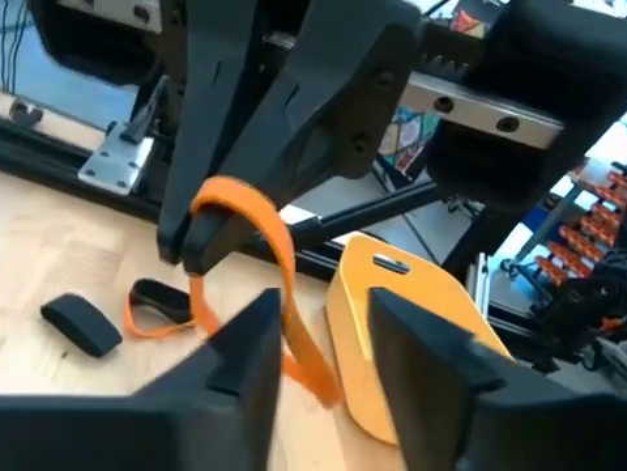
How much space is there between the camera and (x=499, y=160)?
15.4 centimetres

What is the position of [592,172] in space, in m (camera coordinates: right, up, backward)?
(2.145, 0.488, -3.404)

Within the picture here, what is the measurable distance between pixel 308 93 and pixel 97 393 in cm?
23.5

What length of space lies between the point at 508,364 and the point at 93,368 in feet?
0.869

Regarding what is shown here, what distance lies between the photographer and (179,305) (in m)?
0.329

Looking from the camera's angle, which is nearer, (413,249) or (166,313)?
(166,313)

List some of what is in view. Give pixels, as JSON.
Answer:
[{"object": "orange band", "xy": [256, 249]}]

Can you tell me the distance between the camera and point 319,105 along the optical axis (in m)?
0.103

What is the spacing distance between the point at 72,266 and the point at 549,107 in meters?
0.330

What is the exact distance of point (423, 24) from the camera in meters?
0.109

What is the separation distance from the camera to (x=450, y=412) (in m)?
0.066

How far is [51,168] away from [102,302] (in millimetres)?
170

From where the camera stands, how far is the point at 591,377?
2710 mm

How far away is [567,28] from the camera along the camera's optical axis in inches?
4.32

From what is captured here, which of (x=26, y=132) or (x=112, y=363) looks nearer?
(x=112, y=363)

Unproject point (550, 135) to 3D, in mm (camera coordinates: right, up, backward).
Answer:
(71, 30, -132)

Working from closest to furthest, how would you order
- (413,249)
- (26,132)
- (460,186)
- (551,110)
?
(551,110)
(460,186)
(26,132)
(413,249)

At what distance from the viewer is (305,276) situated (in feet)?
1.596
